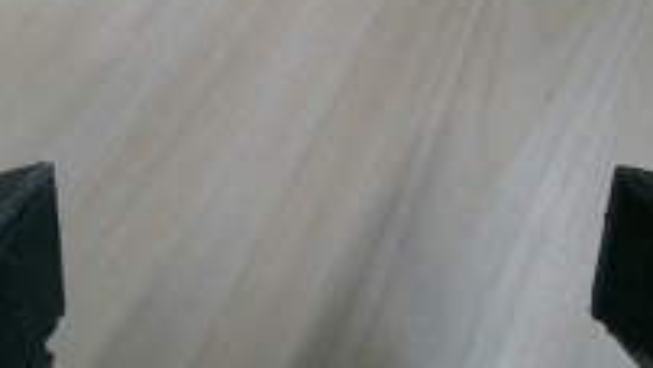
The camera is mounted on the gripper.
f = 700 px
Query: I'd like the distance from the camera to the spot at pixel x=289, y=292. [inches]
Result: 5.4 inches
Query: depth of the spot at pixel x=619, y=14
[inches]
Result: 7.2 inches
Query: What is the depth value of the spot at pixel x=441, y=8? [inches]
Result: 6.7 inches
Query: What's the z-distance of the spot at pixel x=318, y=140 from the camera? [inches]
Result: 5.9 inches
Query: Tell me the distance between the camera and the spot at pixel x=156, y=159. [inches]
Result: 5.5 inches
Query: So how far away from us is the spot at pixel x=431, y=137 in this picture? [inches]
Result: 6.2 inches
